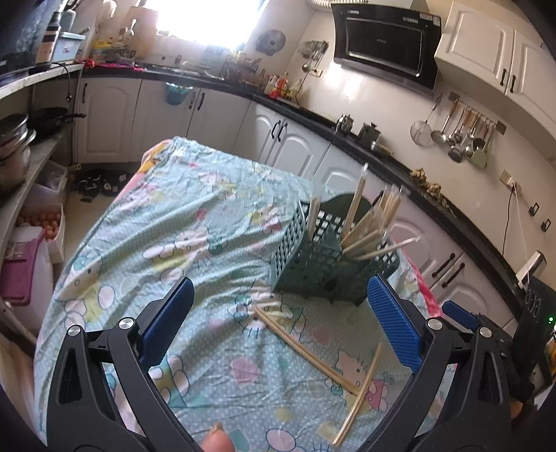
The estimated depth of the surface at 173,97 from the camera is 104.4 centimetres.
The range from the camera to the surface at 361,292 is 33.6 centimetres.
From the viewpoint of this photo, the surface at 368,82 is 128.5 centimetres away.
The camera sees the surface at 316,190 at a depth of 70.2 centimetres.
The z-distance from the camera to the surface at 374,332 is 30.9 centimetres.
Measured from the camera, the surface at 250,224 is 41.6 centimetres away.
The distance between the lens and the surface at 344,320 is 31.1 centimetres.
